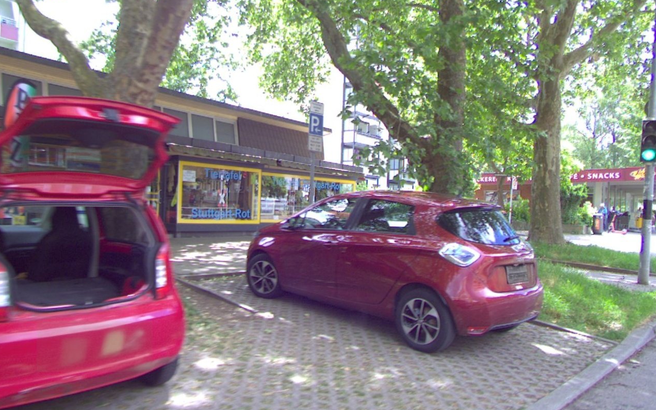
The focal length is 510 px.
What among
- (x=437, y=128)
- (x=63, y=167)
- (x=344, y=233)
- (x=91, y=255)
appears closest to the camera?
(x=63, y=167)

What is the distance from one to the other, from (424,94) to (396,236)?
143 inches

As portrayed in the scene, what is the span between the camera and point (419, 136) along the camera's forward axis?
945cm

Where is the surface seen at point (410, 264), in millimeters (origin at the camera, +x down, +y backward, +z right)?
(589, -5380, 826)

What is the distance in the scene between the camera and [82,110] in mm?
2739

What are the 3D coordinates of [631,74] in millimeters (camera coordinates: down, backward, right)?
(-5306, -23584, 12650)

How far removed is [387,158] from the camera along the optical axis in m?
8.37

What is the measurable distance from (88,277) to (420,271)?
10.4ft

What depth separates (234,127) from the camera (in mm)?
16710

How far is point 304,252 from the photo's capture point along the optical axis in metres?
6.49

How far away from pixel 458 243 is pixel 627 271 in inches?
371

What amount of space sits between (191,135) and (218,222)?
2.66m

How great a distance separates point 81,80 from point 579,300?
23.3ft

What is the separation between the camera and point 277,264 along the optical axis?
6817mm

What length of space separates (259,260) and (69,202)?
415 centimetres

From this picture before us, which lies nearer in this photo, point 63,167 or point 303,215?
point 63,167

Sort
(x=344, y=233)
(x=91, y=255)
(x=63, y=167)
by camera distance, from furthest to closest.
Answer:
(x=344, y=233), (x=91, y=255), (x=63, y=167)

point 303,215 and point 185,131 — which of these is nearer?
point 303,215

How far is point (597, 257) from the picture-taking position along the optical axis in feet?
43.5

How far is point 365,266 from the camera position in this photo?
5731mm

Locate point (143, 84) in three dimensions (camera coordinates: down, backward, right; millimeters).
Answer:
(-1373, -5828, -2175)

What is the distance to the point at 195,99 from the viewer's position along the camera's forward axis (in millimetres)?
14657

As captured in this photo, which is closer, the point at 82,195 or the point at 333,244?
the point at 82,195
